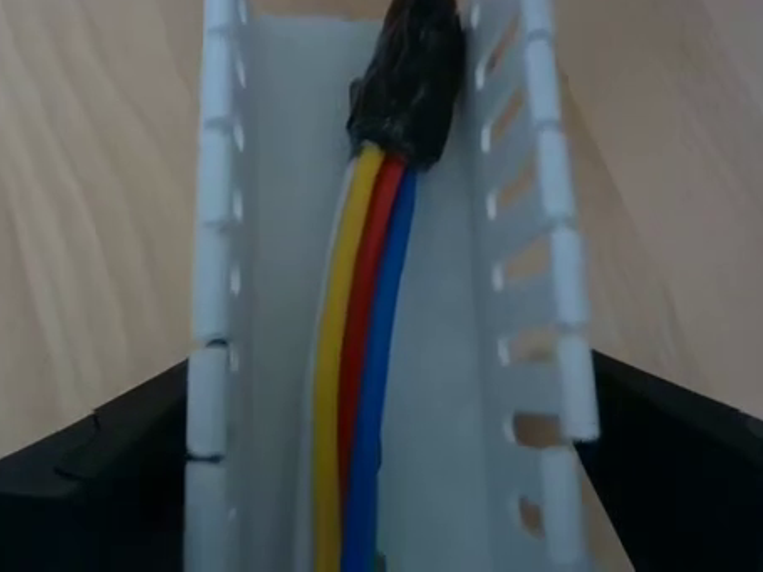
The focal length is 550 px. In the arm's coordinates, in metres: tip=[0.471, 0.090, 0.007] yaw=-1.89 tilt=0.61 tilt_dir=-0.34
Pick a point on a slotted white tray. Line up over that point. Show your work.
Slotted white tray: at (280, 66)
Going straight down, the gripper lands at: (407, 370)
Offset right in the picture ≈ -0.028 m
Offset up in the picture ≈ 0.068 m
Picture right, in the arm's axes = (cos(yaw), sin(yaw)) = (cos(-1.89), sin(-1.89)) = (-0.314, -0.949)
Picture up, in the arm's axes = (-sin(yaw), cos(yaw)) = (0.949, -0.314)
Move = offset right × picture right + offset up × picture up = -0.028 × (-0.314, -0.949) + 0.068 × (0.949, -0.314) = (0.073, 0.005) m
New position = tip + move = (0.471, 0.090) + (0.073, 0.005) = (0.544, 0.095) m
Length of the move = √(0.073² + 0.005²) = 0.073 m
Already lined up (within 0.02 m)? 0.073 ≥ 0.02, so no
